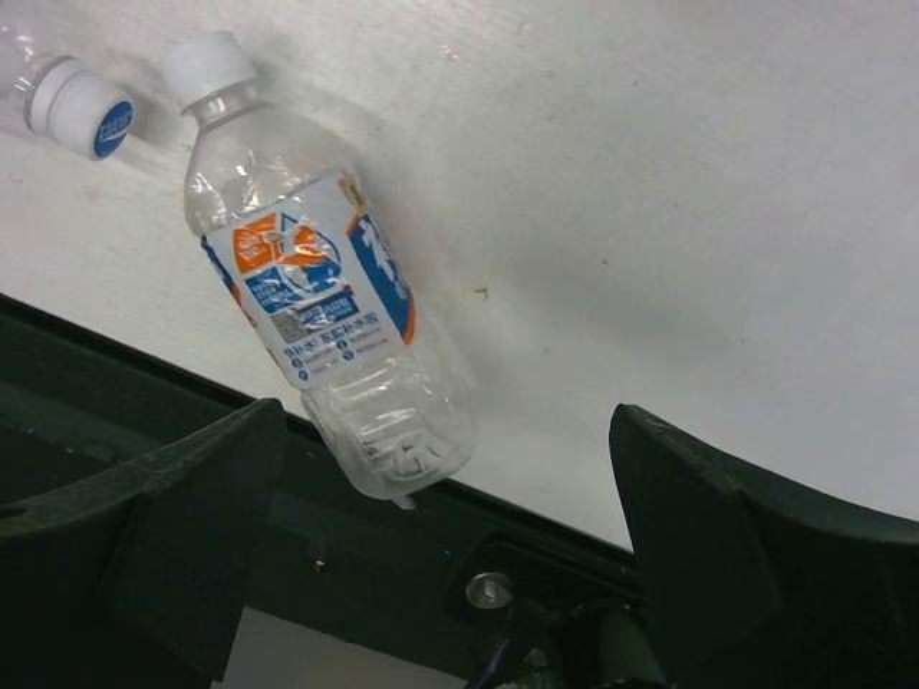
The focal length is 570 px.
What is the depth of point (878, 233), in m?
0.270
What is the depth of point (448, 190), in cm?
25.9
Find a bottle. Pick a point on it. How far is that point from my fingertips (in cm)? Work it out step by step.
Where the fingertips would meet: at (445, 413), depth ≈ 14.9 cm
Bottle: at (279, 211), depth ≈ 19.7 cm
Forward = object depth - fingertip depth = 19.7 - 14.9 = 4.8 cm
Right of the fingertips ≈ -5.9 cm
Down from the fingertips ≈ -6.5 cm
Total distance = √(forward² + right² + down²) = √(4.8² + (-5.9)² + (-6.5)²) = 10.0 cm
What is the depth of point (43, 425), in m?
0.302
